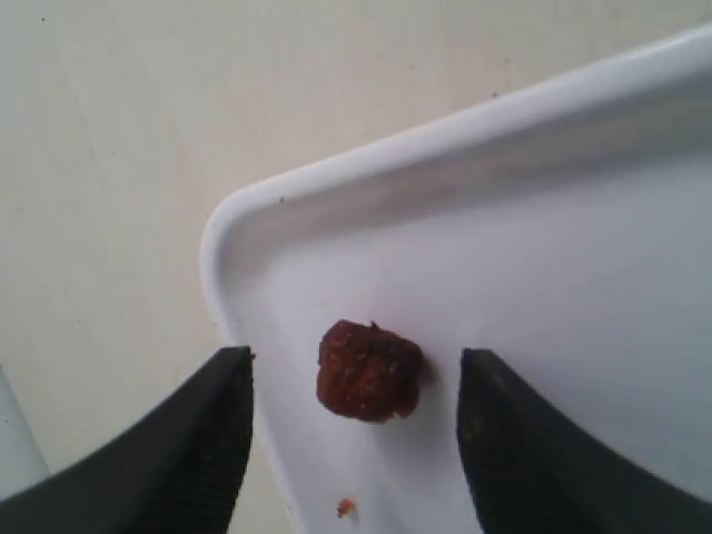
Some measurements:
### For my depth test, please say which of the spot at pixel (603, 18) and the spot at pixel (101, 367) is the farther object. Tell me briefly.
I'd go with the spot at pixel (101, 367).

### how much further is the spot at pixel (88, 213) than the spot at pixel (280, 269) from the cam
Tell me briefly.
It's 4.9 cm deeper.

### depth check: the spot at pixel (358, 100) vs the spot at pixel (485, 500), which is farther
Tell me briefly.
The spot at pixel (358, 100) is farther.

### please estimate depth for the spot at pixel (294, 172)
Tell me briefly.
Close to 13.5 cm.

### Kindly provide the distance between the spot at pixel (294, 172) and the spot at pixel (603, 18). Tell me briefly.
It comes to 7.3 cm.

